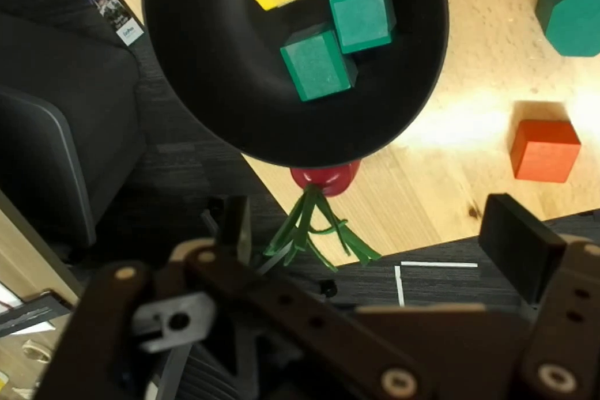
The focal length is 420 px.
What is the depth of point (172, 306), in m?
0.111
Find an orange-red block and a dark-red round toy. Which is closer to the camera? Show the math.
Orange-red block: pixel (546, 151), depth ≈ 28.1 cm
Dark-red round toy: pixel (326, 180), depth ≈ 31.4 cm
Depths: 28.1 < 31.4
Closer to the camera: orange-red block
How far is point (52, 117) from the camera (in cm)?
103.8
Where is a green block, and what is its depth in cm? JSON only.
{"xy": [588, 19], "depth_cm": 23.3}
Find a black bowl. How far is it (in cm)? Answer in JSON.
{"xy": [217, 82], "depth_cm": 29.7}
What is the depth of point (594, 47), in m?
0.242
